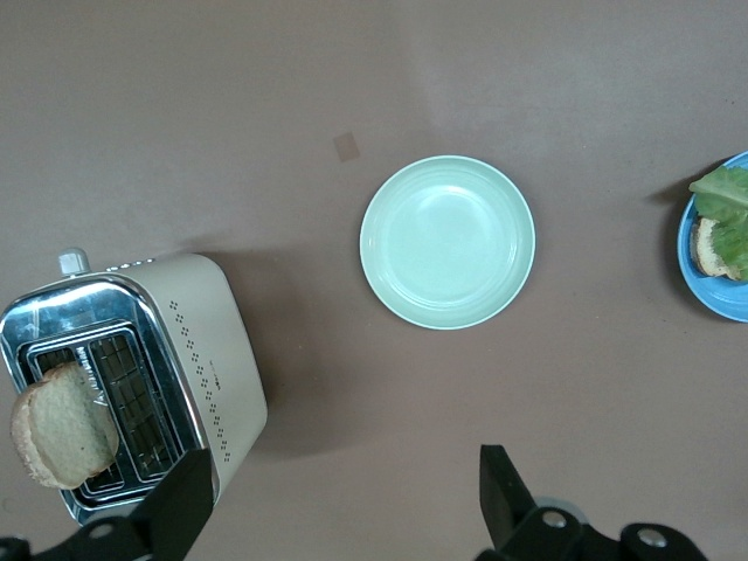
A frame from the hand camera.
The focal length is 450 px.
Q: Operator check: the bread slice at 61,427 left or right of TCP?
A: Left
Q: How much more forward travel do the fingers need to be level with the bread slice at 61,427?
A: Around 21.3 cm
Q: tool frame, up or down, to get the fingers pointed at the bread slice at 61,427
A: Down
